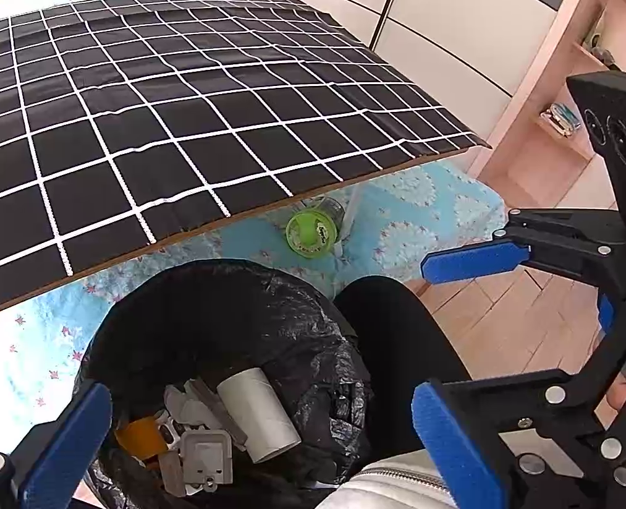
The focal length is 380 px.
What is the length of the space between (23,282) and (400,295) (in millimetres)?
444

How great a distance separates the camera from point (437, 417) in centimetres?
9.8

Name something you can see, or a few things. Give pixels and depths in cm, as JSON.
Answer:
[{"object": "orange tape roll", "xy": [139, 441], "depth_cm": 31.9}, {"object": "blue floral sheet", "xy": [408, 209], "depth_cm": 75.4}, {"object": "green-lidded jar", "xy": [310, 230], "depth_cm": 55.2}, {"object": "white cardboard tube", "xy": [259, 413], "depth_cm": 37.3}, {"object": "white grid", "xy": [101, 117], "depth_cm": 23.5}, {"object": "black bag", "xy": [222, 283], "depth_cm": 32.5}]

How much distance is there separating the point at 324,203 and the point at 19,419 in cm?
51.9

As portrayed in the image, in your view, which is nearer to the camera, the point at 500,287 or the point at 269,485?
the point at 269,485

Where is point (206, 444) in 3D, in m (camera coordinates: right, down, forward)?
(-0.109, 0.202, 0.355)

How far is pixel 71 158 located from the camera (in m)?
0.203

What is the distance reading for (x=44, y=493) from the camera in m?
0.055

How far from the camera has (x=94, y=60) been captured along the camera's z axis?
29.0 cm

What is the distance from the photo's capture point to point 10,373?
1.045 ft

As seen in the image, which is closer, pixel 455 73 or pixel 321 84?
pixel 321 84

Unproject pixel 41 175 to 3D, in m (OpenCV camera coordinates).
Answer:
(-0.165, -0.052, 0.188)

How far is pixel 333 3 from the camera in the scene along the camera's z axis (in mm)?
1909

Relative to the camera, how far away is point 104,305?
1.344 ft

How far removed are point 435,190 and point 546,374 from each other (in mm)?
789

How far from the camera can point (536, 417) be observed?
9.6 cm

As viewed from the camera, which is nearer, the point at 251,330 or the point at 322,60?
the point at 251,330

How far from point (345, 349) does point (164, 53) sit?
341 mm
